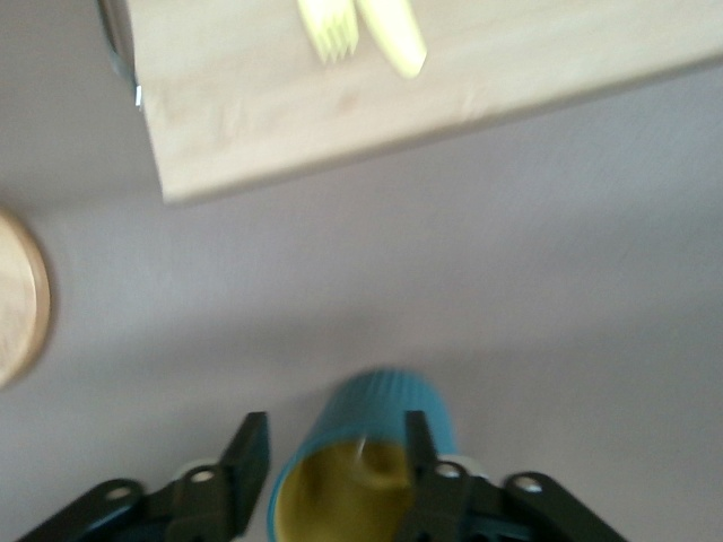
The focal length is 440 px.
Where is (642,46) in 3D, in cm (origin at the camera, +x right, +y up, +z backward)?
(14.4, 11.8, -22.5)

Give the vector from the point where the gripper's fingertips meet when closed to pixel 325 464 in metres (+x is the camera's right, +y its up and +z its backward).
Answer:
(-0.009, -0.039, -0.061)

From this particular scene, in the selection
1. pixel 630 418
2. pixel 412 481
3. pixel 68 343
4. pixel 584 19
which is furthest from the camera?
pixel 68 343

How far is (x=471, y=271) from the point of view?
0.26m

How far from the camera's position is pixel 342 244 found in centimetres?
26.8

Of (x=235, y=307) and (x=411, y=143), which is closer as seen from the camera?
(x=411, y=143)

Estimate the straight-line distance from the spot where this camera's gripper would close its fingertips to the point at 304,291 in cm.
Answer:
12.2

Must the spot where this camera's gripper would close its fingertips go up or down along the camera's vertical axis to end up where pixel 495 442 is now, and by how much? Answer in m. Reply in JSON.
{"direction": "down", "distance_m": 0.041}

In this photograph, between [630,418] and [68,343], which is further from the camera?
[68,343]

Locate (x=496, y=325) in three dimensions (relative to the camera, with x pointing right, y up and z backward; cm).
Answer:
(7.7, -3.1, -25.6)

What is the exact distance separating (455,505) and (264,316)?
20.0 centimetres

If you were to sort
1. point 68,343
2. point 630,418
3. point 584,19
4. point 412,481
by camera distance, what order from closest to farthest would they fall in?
point 412,481 → point 584,19 → point 630,418 → point 68,343

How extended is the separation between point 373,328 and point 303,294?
4.8 cm

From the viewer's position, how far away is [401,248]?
26.3 centimetres

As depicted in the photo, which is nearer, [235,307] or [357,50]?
[357,50]

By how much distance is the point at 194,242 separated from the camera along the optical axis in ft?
0.93

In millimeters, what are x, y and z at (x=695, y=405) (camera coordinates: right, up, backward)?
(186, -75, -243)

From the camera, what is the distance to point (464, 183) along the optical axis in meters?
0.26

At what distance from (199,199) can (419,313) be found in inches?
6.08

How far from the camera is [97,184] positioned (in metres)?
0.29

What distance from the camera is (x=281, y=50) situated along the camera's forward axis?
0.812 ft

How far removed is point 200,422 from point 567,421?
9.05 inches

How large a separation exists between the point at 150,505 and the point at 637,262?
0.841 ft

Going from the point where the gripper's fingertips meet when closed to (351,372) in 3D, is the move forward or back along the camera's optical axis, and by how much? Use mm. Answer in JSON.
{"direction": "forward", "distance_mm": 107}

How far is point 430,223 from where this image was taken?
0.850 ft

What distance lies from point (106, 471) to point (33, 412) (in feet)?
0.23

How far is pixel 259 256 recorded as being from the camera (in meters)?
0.28
